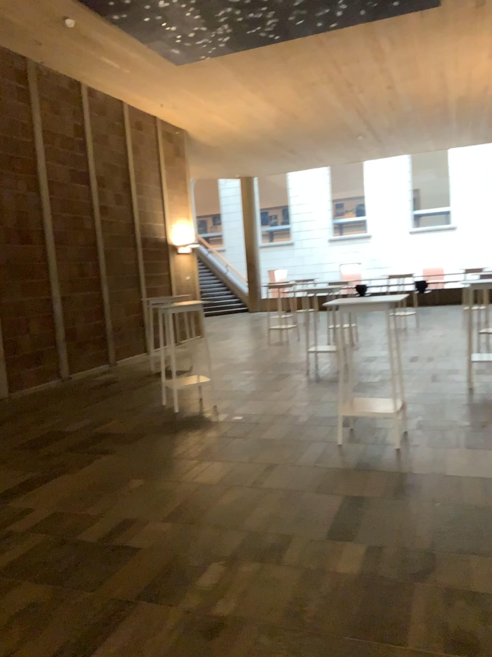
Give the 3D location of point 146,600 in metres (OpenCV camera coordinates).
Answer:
(-0.46, 1.25, 2.52)

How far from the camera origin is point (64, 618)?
2.43 m

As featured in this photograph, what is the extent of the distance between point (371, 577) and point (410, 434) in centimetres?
219

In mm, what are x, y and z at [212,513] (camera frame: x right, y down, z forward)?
(-210, 1140, 3354)

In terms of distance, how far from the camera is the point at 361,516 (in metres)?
3.18

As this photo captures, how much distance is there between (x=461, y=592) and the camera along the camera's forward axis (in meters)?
2.40

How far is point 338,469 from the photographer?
3936 mm

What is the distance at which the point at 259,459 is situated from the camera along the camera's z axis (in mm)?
4262

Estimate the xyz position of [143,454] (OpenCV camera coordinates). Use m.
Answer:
(-0.86, 1.06, 4.57)

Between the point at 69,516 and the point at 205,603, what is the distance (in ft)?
4.59

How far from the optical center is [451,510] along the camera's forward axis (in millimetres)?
3186

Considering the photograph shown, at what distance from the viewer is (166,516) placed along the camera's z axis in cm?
337

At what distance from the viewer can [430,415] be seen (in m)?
4.95

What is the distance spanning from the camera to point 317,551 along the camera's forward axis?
9.24ft
